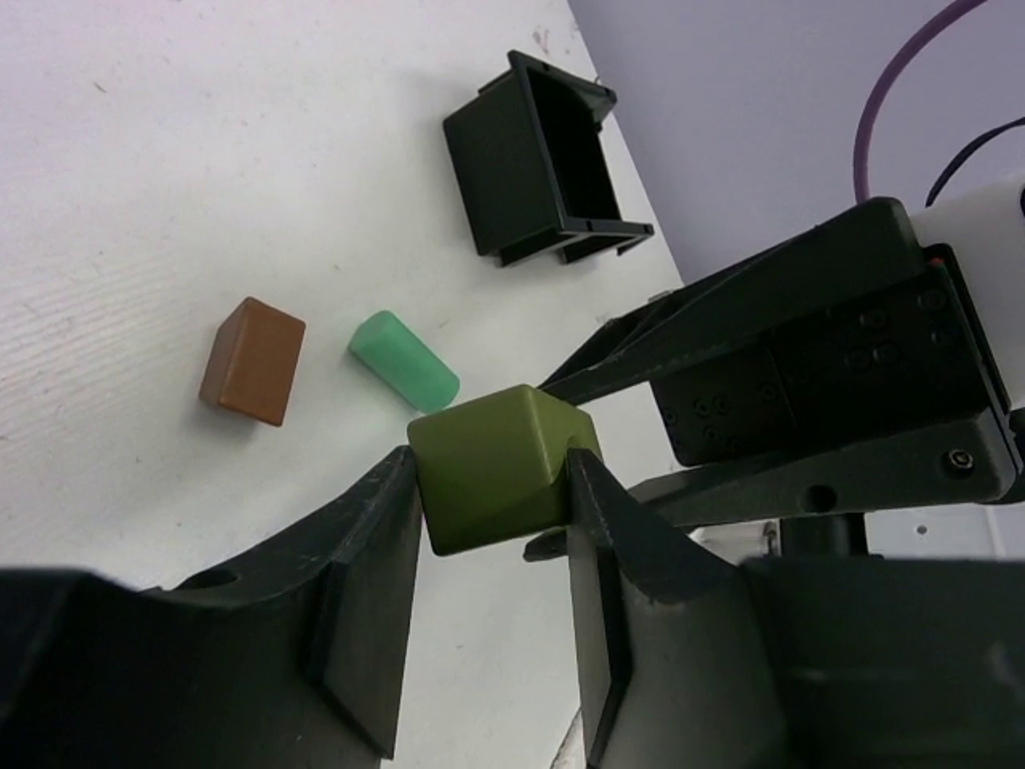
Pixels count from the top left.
What gripper opening do I need for the brown-orange block at (253,361)? Roughly is fine. Don't use digits. four centimetres
Between the mint-green cylinder at (405,359) and the black open box at (537,157), what's the distance? Roughly is fine. Don't use digits. sixteen centimetres
Which is further off, the brown-orange block at (253,361) or the black open box at (537,157)? the black open box
